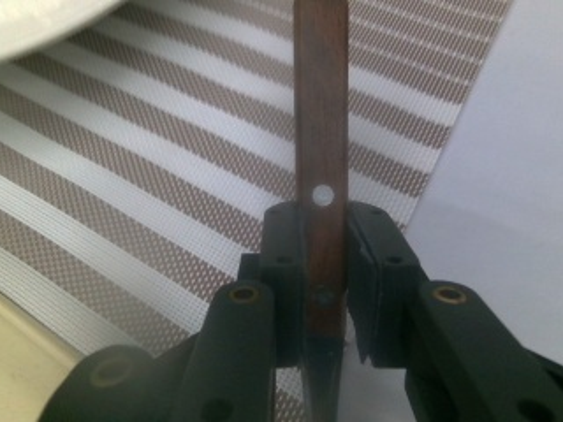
Distance of the surface at (403, 94) from camera < 26 centimetres?
A: No B: Yes

B

How far does the camera sit from the surface at (526, 18)?
A: 7.8 centimetres B: 34.2 centimetres C: 71.8 centimetres D: 16.3 centimetres

D

depth from camera for the surface at (419, 282)
A: 1.9 centimetres B: 6.9 centimetres C: 3.7 centimetres D: 13.1 centimetres

B

how far away is the surface at (419, 282) from the surface at (53, 385)
A: 11.8 centimetres B: 4.0 centimetres C: 20.5 centimetres D: 6.9 centimetres

A

